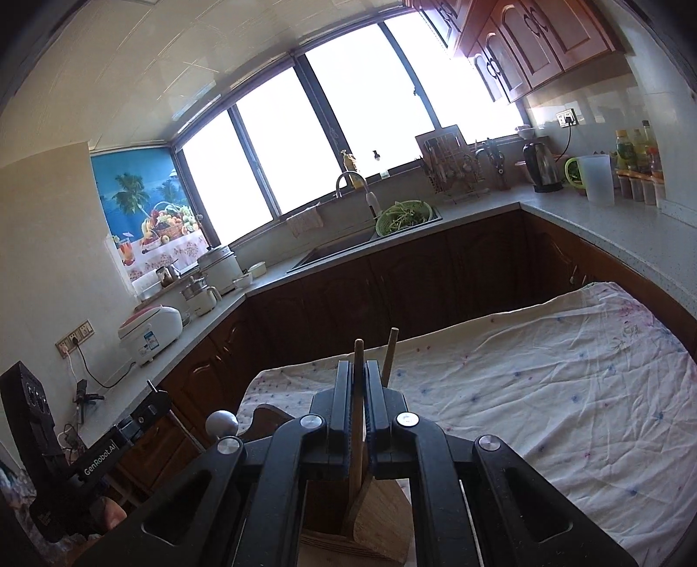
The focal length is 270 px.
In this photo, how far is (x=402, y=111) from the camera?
1.434m

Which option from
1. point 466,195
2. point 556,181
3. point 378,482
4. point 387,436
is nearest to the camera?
point 387,436

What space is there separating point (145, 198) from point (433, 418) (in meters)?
2.228

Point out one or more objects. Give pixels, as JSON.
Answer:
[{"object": "wood stick", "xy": [359, 418]}]

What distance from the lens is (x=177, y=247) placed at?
1731 millimetres

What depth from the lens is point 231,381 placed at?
45.19 inches

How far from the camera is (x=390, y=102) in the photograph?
4.658ft

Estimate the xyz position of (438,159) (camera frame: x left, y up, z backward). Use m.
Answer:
(-0.440, 0.728, -1.220)

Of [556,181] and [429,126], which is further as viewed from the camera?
[429,126]

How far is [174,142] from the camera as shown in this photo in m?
1.721

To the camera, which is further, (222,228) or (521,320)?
(222,228)

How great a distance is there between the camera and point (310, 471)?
6.7 cm

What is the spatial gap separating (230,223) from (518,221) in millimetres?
2092

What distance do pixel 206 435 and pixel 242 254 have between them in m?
1.420

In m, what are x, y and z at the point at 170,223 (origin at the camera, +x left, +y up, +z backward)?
(1.441, 0.599, -1.691)

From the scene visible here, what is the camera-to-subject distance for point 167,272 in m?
1.472

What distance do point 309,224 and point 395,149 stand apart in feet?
2.500

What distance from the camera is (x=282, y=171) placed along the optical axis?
179.8 cm
